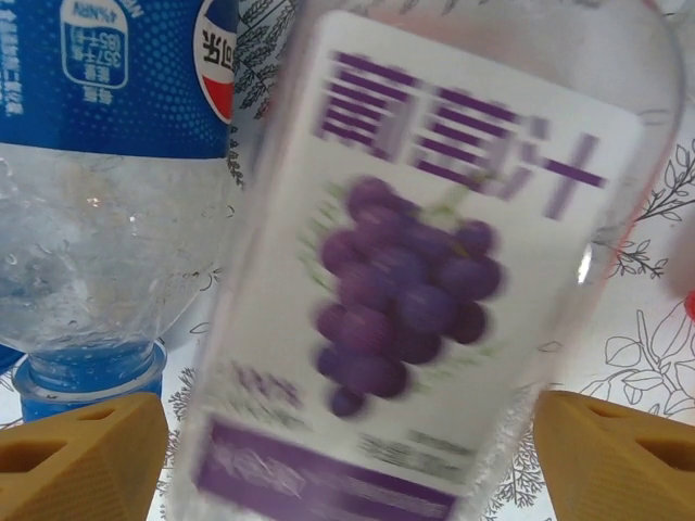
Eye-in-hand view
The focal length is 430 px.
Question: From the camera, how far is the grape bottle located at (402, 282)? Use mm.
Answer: About 74mm.

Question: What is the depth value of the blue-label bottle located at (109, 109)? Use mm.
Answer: About 68mm.

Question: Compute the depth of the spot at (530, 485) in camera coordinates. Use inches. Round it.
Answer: About 5in.

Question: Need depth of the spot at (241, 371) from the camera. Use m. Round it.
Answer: About 0.08m.

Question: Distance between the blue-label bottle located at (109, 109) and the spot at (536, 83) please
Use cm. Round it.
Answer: About 7cm.

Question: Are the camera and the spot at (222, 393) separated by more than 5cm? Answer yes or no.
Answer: Yes.

